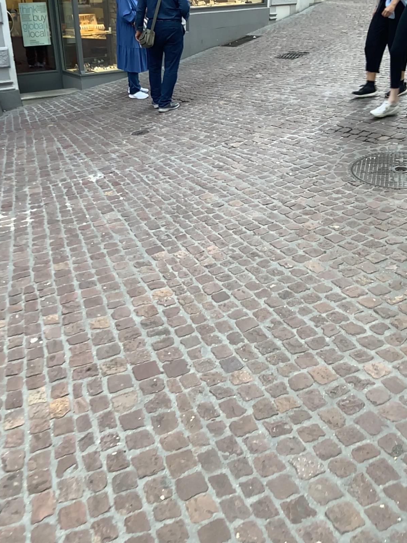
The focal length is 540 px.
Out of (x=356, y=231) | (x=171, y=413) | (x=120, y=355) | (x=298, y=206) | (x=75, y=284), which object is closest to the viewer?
(x=171, y=413)

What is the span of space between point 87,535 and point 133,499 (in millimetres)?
168

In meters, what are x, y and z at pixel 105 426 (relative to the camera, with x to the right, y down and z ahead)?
(-0.36, 0.57, 2.03)

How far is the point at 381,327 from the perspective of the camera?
2.41m

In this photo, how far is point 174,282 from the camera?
2.90 m

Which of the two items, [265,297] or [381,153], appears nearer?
[265,297]

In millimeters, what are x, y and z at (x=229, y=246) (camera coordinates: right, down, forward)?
(156, -146, 3206)

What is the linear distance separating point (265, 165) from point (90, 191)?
1415mm

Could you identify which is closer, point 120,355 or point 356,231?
point 120,355

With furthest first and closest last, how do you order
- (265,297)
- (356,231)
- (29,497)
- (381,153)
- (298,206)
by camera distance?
(381,153) → (298,206) → (356,231) → (265,297) → (29,497)

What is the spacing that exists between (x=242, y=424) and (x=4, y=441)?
88 centimetres

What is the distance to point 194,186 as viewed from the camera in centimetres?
414

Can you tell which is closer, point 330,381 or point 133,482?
point 133,482

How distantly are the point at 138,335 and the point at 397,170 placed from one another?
2.52m

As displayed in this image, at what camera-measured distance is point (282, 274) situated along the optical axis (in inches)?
113

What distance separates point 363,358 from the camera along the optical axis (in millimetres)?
2246

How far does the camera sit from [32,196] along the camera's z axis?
4.35m

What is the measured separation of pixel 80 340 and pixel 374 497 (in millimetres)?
1414

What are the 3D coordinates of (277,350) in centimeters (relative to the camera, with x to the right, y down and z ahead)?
(32, 34, 234)

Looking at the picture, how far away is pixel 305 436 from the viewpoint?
1.91 metres

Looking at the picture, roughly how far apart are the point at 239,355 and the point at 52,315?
1.00m

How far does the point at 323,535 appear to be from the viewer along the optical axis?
158 centimetres

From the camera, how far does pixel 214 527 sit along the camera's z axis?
5.35 ft
